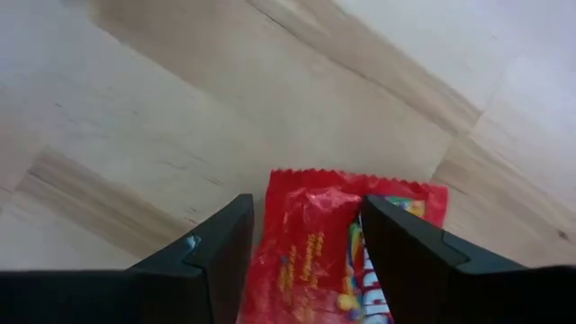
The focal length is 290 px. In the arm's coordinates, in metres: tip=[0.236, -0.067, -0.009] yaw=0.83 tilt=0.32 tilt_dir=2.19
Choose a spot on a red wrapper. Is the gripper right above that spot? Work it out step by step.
Red wrapper: at (299, 273)
Going straight down, the gripper lands at: (315, 210)
Gap right in the image ≈ -0.007 m
Gap up in the image ≈ -0.021 m
Image right, in the arm's axes = (cos(yaw), sin(yaw)) = (cos(0.83), sin(0.83)) = (0.675, 0.738)
Image up, in the arm's axes = (-sin(yaw), cos(yaw)) = (-0.738, 0.675)
Move = gap right * image right + gap up * image up = -0.007 * (0.675, 0.738) + (-0.021) * (-0.738, 0.675) = (0.011, -0.019) m
Goal = tip + move = (0.236, -0.067) + (0.011, -0.019) = (0.247, -0.086) m
Length of the move = sqrt(0.011^2 + (-0.019)^2) = 0.022 m
Lined up (within 0.02 m)? 0.022 >= 0.02, so no
